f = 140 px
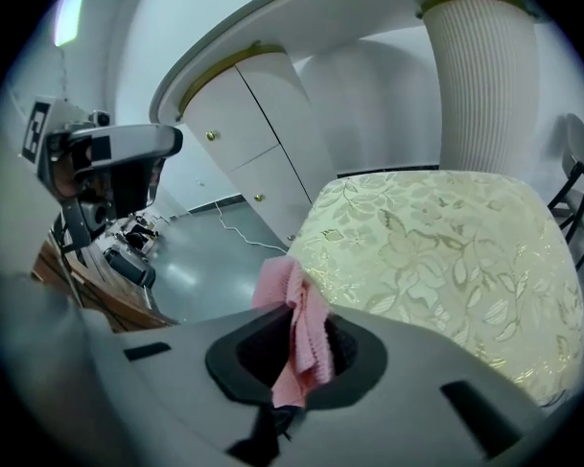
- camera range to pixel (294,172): 16.0 in
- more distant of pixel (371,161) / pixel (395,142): pixel (371,161)
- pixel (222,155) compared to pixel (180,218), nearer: pixel (222,155)
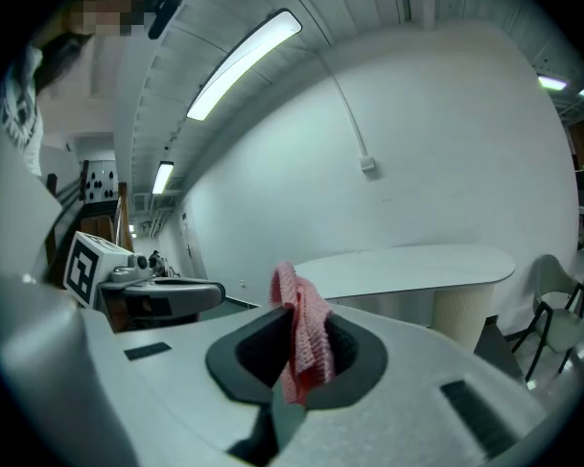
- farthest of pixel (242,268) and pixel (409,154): pixel (242,268)
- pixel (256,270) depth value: 68.1 in
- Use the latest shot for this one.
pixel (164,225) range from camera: 181.2 in
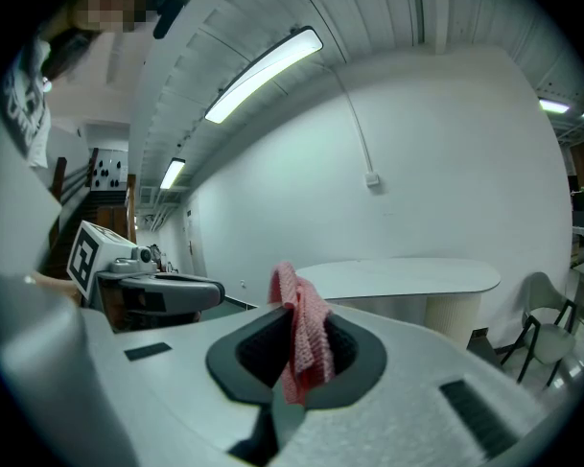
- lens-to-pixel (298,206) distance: 53.1 in
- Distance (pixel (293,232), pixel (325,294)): 33.5 in
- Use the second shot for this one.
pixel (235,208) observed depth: 69.3 in
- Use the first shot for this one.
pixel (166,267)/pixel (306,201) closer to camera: pixel (306,201)
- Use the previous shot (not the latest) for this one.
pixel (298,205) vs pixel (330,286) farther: pixel (298,205)
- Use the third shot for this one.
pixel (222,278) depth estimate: 95.2 in
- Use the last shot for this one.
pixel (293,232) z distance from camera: 55.6 in
